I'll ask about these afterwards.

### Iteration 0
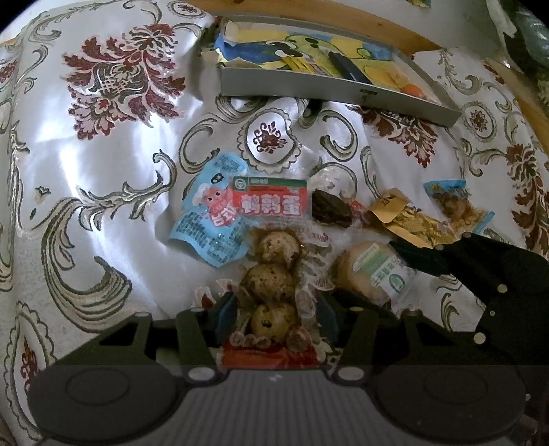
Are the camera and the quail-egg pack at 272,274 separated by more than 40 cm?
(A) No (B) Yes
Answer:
A
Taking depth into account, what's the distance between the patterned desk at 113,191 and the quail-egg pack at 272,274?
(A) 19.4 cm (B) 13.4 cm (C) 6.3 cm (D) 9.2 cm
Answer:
B

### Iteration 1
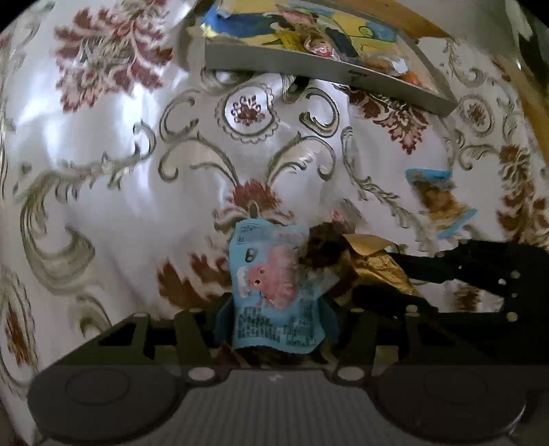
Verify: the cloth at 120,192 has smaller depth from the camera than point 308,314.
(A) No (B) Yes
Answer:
A
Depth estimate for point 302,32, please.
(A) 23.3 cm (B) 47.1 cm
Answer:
A
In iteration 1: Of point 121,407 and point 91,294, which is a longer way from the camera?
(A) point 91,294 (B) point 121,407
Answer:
A
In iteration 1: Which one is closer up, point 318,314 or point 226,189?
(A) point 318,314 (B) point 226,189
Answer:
A
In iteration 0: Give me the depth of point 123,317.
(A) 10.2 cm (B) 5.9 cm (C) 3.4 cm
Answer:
A
